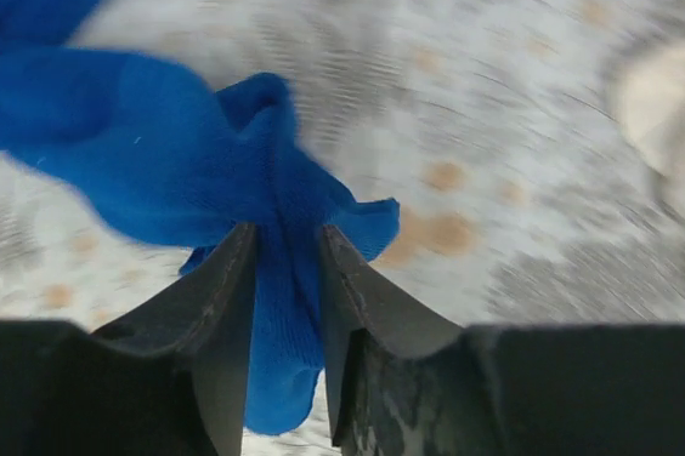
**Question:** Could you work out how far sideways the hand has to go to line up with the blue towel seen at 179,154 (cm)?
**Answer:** 6.1 cm left

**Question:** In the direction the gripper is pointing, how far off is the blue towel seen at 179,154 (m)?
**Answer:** 0.111 m

